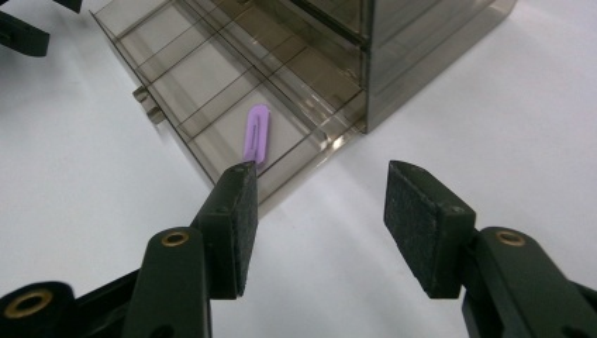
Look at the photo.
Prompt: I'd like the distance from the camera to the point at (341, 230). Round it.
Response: Approx. 17 cm

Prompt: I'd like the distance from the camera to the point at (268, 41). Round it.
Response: Approx. 23 cm

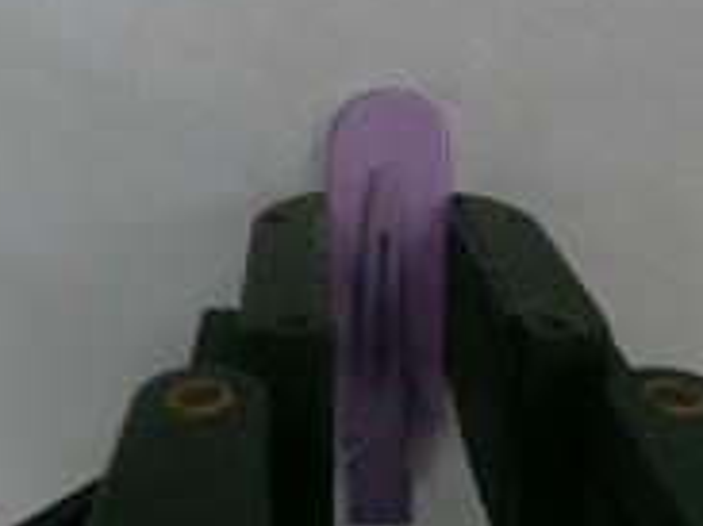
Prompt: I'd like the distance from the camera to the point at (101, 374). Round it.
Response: Approx. 11 cm

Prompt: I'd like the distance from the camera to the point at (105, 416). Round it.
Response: Approx. 11 cm

